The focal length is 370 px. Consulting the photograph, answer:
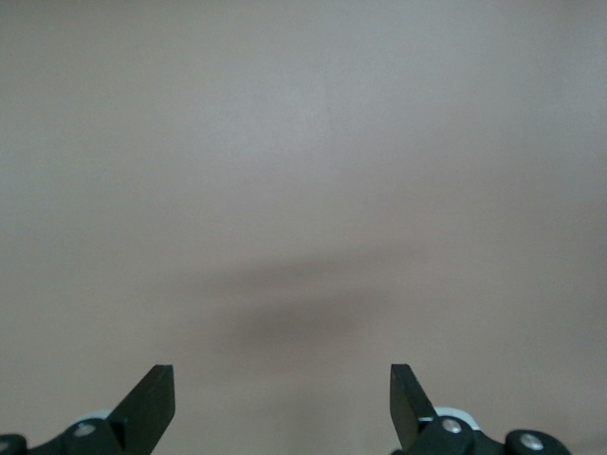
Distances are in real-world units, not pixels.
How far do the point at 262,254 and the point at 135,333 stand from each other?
0.793ft

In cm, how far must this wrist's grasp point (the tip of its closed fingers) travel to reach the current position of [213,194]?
42.9

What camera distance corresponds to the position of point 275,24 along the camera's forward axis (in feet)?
1.713

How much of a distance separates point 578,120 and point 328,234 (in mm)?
415

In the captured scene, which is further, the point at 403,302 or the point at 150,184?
the point at 403,302

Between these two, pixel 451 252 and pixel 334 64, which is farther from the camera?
pixel 451 252

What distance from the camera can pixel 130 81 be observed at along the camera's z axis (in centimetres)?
52.9

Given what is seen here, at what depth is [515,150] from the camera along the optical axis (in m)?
0.556

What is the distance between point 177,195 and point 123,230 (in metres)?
0.101

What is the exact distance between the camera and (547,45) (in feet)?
1.756

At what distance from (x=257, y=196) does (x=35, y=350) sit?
17.10 inches

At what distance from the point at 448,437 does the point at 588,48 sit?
66.3 centimetres

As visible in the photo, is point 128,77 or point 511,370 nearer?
point 128,77

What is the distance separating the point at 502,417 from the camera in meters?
0.616

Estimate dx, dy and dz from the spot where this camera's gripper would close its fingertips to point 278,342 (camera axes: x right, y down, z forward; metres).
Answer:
(-0.035, 0.117, 0.427)

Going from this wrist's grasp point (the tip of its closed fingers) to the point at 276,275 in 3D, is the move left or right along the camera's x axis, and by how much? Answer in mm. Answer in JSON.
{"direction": "left", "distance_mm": 37}

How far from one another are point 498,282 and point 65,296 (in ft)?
2.248

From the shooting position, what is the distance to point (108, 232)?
1.837 feet

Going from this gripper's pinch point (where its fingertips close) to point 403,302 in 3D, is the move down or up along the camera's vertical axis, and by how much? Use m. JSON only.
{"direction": "down", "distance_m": 0.052}

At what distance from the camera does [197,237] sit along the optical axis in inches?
22.22

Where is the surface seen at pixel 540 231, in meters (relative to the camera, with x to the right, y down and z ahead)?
(0.368, 0.000, 0.575)

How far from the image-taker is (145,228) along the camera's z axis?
561 millimetres

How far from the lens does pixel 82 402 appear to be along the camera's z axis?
1.960ft

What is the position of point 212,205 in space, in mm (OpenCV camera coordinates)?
(-142, -40, 558)

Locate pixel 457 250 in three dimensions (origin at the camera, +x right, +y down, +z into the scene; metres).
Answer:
(0.238, 0.030, 0.577)
